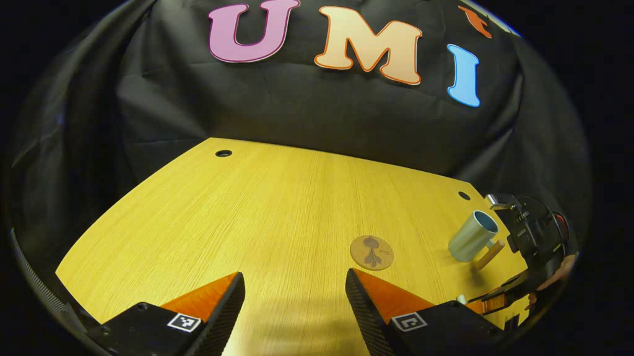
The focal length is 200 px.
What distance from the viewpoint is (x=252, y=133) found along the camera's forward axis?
64.7cm

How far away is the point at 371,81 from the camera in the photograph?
0.537 m

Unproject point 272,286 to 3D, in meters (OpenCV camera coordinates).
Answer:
(-0.059, 0.171, 0.231)

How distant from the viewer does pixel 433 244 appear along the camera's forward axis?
352 mm

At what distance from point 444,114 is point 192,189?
2.670 ft

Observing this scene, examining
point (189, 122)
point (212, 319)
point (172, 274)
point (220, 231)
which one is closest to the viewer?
point (212, 319)

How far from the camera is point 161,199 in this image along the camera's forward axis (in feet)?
1.088

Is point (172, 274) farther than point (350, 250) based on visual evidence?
No

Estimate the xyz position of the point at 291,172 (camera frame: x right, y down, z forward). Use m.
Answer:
(-0.067, -0.017, 0.531)

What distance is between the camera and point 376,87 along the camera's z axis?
1.797ft

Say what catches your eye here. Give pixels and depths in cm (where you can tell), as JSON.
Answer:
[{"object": "cup", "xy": [471, 238]}, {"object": "coaster", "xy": [371, 253], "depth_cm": 31.7}]

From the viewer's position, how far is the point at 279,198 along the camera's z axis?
0.419 meters

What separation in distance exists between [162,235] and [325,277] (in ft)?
0.952

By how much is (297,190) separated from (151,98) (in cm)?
65.2

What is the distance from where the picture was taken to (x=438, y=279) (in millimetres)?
265

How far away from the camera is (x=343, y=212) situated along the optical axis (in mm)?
415

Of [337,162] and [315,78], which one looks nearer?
[315,78]

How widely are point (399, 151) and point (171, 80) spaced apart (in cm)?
85.7
